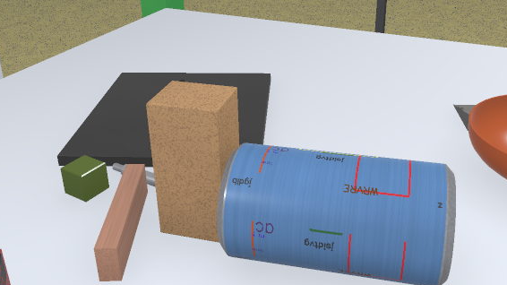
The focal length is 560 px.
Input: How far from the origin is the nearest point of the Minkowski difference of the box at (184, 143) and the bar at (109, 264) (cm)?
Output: 1.6
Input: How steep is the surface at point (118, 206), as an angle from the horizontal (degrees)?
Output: 0
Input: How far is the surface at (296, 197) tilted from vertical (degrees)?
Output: 43
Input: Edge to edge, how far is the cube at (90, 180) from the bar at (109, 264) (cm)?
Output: 1.7
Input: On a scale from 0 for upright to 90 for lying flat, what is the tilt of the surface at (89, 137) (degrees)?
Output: 90
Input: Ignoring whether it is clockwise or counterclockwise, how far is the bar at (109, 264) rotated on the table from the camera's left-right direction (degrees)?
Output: 90
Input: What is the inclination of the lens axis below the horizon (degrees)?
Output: 29
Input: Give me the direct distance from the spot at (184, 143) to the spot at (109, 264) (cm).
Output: 7.8
